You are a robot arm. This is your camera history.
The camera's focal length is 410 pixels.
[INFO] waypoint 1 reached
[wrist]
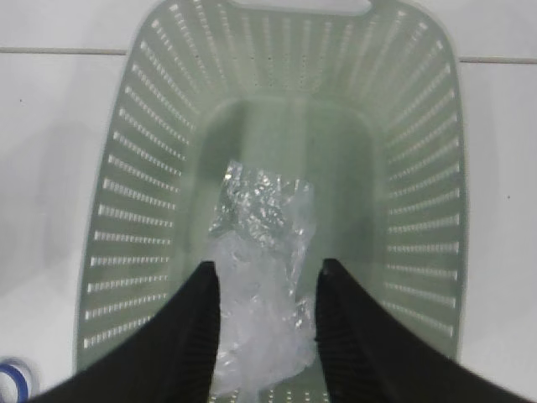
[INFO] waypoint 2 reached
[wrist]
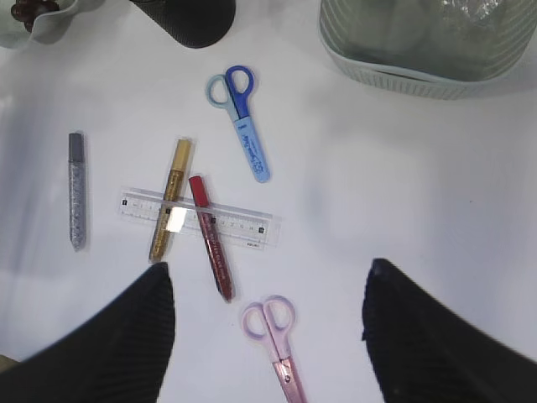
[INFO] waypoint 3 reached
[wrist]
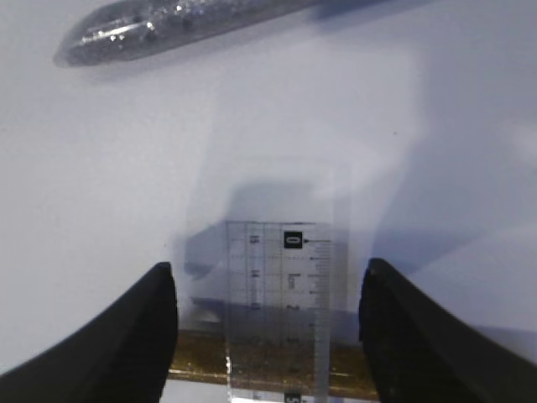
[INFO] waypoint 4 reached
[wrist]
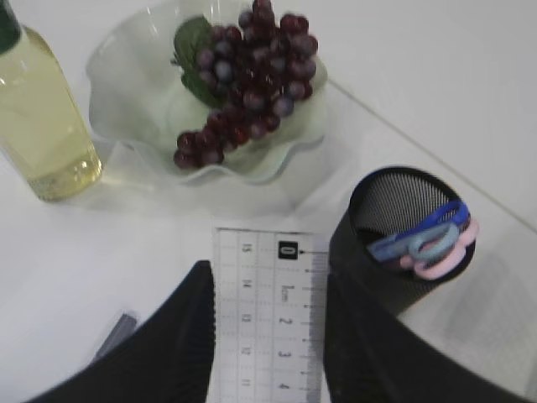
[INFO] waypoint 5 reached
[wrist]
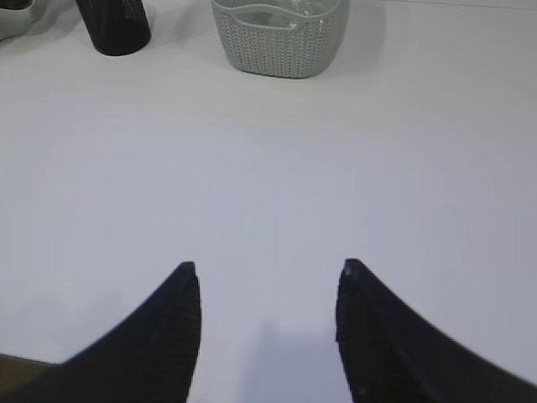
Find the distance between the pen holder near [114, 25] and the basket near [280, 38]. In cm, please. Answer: About 22.1 centimeters
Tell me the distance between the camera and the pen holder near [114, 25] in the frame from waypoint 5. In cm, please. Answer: About 52.6 centimeters
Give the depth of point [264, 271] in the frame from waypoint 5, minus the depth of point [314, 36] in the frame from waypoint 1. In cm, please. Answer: 14.4 centimeters
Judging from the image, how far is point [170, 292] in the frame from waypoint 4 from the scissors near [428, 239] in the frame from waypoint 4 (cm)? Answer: About 20.1 centimeters
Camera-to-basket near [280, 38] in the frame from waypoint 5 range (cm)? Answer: About 46.5 centimeters
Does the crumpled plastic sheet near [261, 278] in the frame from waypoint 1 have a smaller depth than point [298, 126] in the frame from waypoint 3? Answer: No
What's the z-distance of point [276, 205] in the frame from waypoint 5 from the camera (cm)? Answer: About 40.1 centimeters
